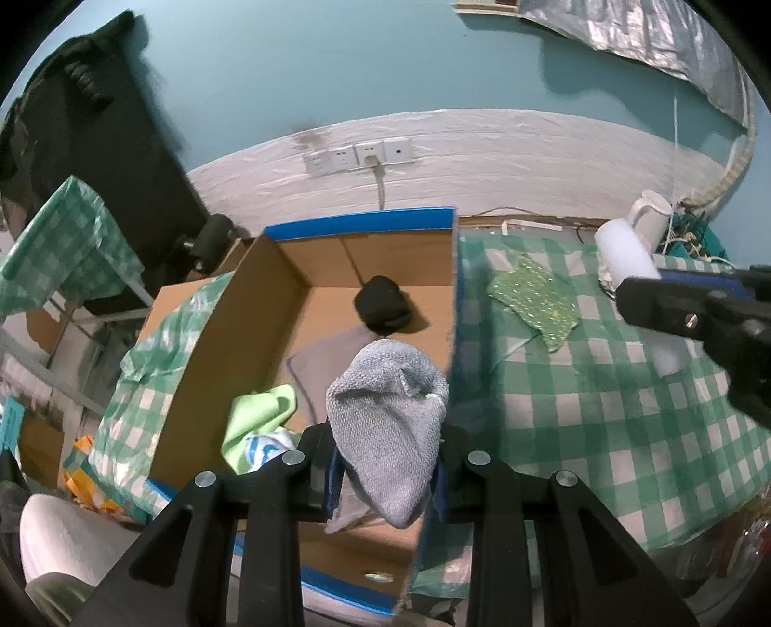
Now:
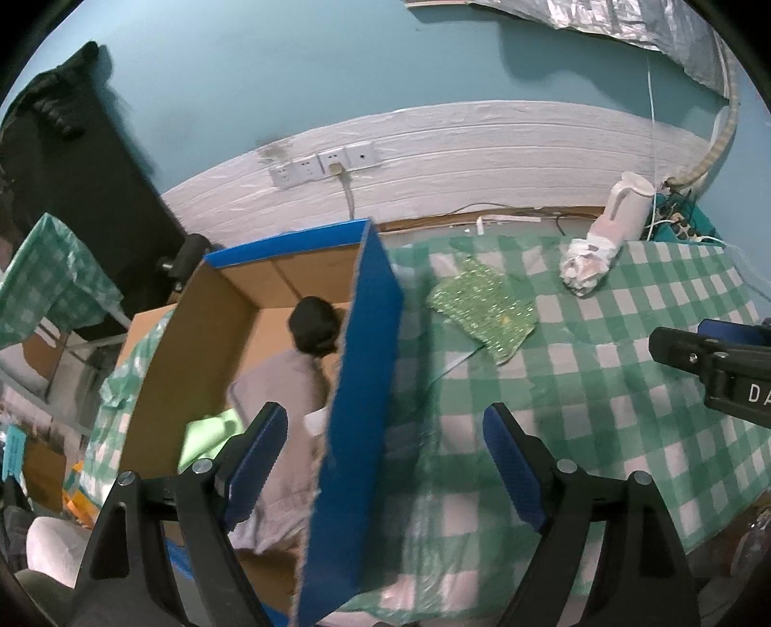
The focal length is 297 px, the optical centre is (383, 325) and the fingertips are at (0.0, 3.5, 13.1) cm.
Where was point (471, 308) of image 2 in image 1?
[527, 300]
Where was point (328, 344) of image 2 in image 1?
[398, 322]
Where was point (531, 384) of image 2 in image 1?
[575, 371]
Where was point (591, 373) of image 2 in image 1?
[623, 365]
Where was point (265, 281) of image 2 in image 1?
[325, 259]
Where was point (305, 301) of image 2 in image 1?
[376, 280]
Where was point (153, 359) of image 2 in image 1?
[203, 331]
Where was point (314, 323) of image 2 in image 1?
[385, 302]
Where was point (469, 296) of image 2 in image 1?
[524, 289]
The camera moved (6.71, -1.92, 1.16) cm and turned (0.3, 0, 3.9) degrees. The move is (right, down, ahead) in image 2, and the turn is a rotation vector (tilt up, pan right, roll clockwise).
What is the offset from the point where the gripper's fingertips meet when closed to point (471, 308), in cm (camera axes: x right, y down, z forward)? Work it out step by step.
Match in image 1: (527, 300)
Lens distortion: too large to triangulate
Depth ~ 28.5 cm
Right of the camera ~ 8.7 cm
Down from the camera ~ -1.6 cm
From the fingertips = (right, down, depth) - fingertips = (8.7, -1.6, 28.5) - (0.0, 3.5, 13.1) = (8.7, -5.1, 15.4) cm
Is that point where the fingertips would close? no
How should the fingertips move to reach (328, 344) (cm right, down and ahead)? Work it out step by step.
Match in image 1: (398, 322)
Lens distortion: small
Without the rotation = (398, 322) rotated by (-0.3, 0, -3.9) degrees = (398, 323)
Shift in x = 398 - 328 = 70 px
Pixels from centre = 398 - 383 = 15 px
Depth = (focal length * move right - pixels from centre * move ahead) / shift = (297 * 6.71 - 15 * 1.16) / 70 = (1992.87 - 17.4) / 70 = 1975.47 / 70 = 28.2 cm
Right of the camera = (x - centre x) * depth / focal length = (328 - 383) * 28.2 / 297 = -5.2 cm
Down from the camera = (y - centre y) * depth / focal length = (344 - 325) * 28.2 / 297 = 1.8 cm
From the fingertips = (right, down, depth) - fingertips = (-5.2, 1.8, 28.2) - (0.0, 3.5, 13.1) = (-5.2, -1.7, 15.1) cm
Is that point where the fingertips would close? no
